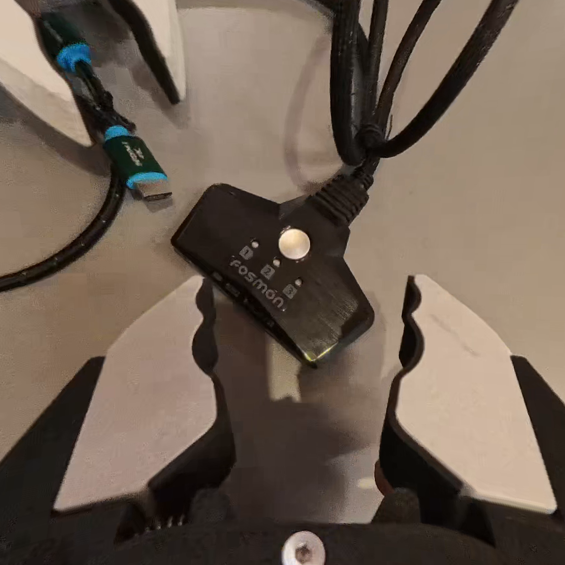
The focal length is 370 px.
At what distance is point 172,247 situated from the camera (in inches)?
7.42

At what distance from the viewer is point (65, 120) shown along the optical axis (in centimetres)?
15.8

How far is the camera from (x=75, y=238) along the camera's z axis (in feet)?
0.596

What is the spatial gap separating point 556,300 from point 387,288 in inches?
3.64

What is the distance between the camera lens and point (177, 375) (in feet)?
0.280

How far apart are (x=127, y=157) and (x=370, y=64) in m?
0.134

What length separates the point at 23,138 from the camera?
0.204 m

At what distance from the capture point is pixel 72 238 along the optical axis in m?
0.188

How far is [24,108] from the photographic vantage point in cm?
20.9

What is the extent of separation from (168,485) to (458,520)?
0.167 ft

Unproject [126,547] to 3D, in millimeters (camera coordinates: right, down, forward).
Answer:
(-21, 37, 51)

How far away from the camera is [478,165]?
208mm

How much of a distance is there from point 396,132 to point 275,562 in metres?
0.218

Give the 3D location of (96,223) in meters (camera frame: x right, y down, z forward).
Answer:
(-0.087, -0.028, 0.184)

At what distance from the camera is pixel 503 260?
0.191m

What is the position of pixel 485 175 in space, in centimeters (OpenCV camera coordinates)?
(11.8, -6.2, 20.6)
